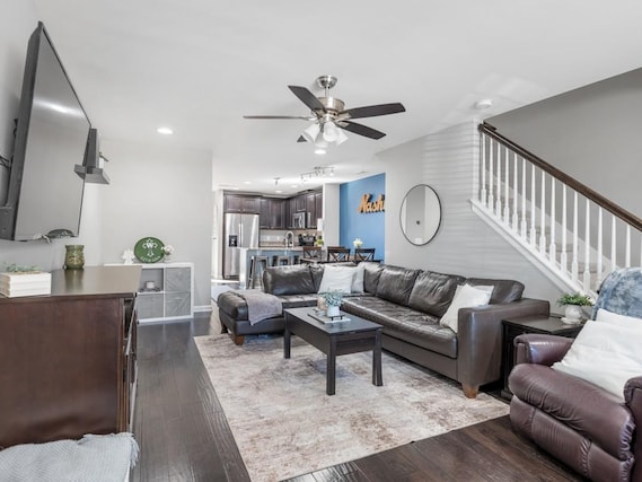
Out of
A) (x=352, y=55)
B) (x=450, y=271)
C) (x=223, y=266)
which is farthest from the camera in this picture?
(x=223, y=266)

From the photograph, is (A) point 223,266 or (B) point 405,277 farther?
(A) point 223,266

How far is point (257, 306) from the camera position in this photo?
14.0ft

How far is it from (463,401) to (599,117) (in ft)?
10.9

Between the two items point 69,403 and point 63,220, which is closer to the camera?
point 69,403

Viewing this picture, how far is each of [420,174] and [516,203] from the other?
1464 millimetres

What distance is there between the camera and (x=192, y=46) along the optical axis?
8.69ft

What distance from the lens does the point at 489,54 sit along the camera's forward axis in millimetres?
2685

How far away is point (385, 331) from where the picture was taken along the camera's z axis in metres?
3.74

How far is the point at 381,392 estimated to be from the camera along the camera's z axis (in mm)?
2982

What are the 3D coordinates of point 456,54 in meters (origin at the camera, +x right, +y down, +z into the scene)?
(0.99, -1.36, 2.69)

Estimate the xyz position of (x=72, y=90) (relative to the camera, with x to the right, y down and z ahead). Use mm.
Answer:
(-1438, -870, 2201)

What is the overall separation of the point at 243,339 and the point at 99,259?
8.32ft

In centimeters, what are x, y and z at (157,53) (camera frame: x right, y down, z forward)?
(-119, -137, 275)

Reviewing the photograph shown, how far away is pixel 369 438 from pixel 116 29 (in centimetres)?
307

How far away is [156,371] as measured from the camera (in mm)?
3445

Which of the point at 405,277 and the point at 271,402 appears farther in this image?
the point at 405,277

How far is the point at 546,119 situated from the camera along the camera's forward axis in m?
4.42

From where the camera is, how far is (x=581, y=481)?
1.89 m

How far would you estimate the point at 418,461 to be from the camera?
2.08 metres

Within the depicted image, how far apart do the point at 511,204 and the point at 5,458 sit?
465cm

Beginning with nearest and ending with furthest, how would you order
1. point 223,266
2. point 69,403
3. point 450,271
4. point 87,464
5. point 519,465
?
point 87,464, point 69,403, point 519,465, point 450,271, point 223,266

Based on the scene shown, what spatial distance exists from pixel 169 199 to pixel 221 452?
14.2 feet
